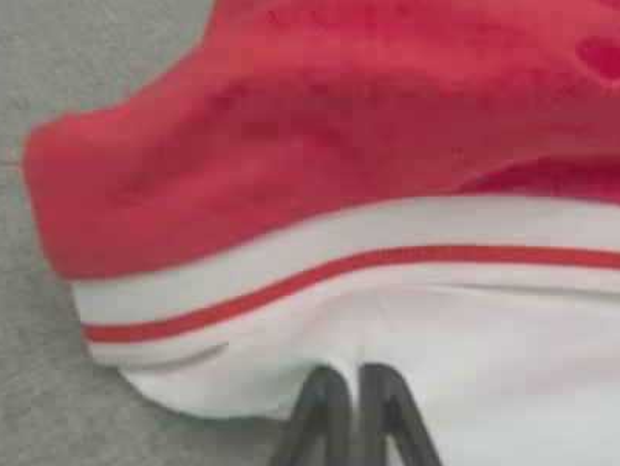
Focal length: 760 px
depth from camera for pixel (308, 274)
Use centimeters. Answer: 13.8 cm
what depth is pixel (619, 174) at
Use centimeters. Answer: 15.2 cm
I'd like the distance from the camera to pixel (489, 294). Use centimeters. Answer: 14.5 cm
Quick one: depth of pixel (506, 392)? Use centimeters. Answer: 13.3 cm
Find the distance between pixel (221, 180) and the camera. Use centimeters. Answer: 13.0 cm
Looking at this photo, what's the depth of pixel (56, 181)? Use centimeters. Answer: 12.5 cm
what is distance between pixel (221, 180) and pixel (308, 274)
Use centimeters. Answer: 2.3 cm
